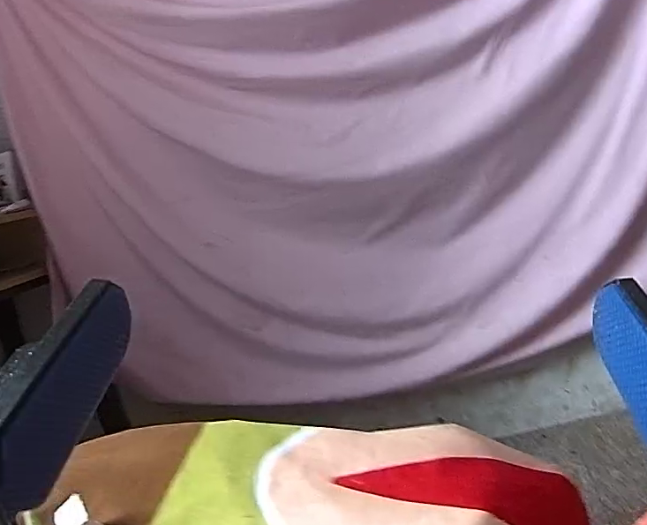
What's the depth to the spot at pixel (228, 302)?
112 cm
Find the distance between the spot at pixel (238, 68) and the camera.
104 cm
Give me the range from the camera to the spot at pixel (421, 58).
98 cm
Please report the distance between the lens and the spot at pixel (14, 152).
115 cm
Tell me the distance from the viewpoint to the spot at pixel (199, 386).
117 cm
